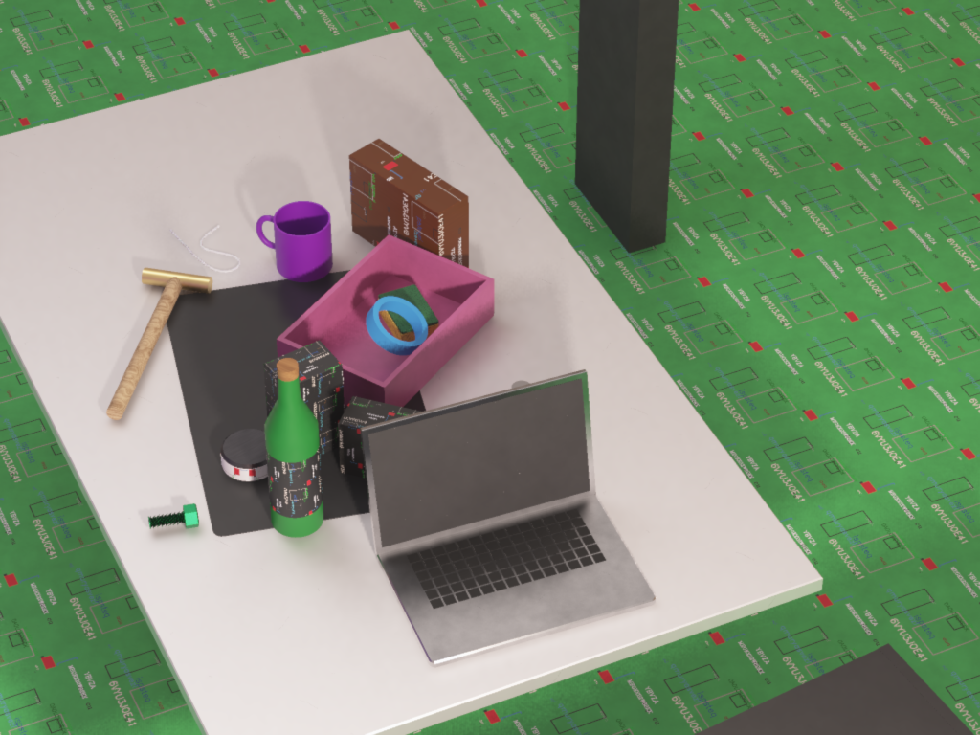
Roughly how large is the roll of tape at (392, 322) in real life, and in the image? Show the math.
Physical span ≈ 9.3 cm
Endpoints: (375, 304), (417, 347)
Span in pixels = √((417 − 375)² + (347 − 304)²) = 60 px
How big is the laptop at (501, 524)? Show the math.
Physical span ≈ 34.9 cm
Endpoints: (465, 400), (534, 639)
Span in pixels = √((534 − 465)² + (639 − 400)²) = 249 px
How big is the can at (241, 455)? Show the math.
Physical span ≈ 6.5 cm
Endpoints: (221, 457), (265, 453)
Span in pixels = √((265 − 221)² + (457 − 453)²) = 44 px
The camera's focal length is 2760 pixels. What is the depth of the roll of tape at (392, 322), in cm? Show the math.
Depth = focal length × physical span ÷ span in pixels = 2760 × 9.3 ÷ 60 = 427.8 cm
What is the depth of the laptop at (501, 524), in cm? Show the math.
Depth = focal length × physical span ÷ span in pixels = 2760 × 34.9 ÷ 249 = 386.8 cm
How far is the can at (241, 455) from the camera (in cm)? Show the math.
Depth = focal length × physical span ÷ span in pixels = 2760 × 6.5 ÷ 44 = 407.7 cm
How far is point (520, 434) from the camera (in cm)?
395.0
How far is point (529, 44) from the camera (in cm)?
596.6
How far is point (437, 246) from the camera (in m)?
4.347
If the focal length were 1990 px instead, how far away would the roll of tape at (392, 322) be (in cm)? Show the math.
Depth = focal length × physical span ÷ span in pixels = 1990 × 9.3 ÷ 60 = 308.4 cm
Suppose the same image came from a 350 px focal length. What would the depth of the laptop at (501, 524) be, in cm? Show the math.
Depth = focal length × physical span ÷ span in pixels = 350 × 34.9 ÷ 249 = 49.1 cm
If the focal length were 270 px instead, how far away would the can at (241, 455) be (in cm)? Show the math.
Depth = focal length × physical span ÷ span in pixels = 270 × 6.5 ÷ 44 = 39.9 cm
